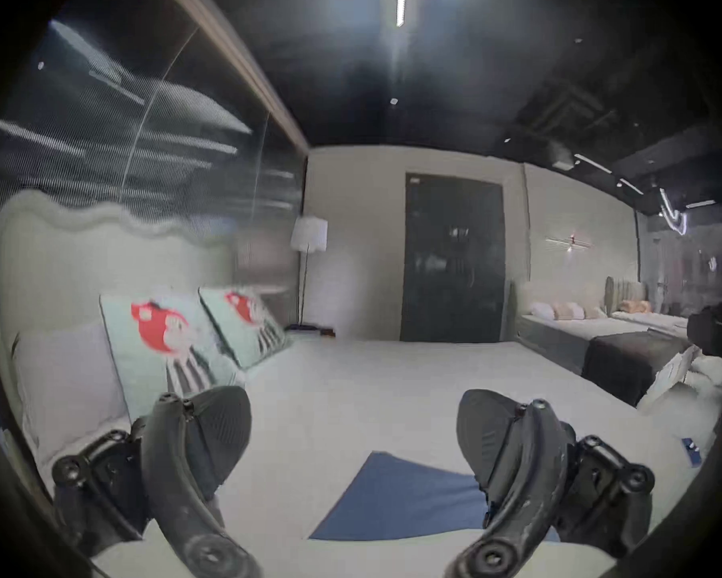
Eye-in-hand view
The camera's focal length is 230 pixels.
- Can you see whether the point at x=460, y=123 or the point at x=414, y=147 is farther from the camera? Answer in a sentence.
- The point at x=414, y=147 is deeper.
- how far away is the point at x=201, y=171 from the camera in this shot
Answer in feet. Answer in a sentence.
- That's 3.5 feet.
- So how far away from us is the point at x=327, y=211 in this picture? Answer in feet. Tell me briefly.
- Estimated at 9.6 feet.
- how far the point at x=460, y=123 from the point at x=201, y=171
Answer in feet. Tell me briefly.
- Estimated: 8.9 feet.
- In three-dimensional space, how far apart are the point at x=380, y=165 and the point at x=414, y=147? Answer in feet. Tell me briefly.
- Estimated: 1.9 feet.
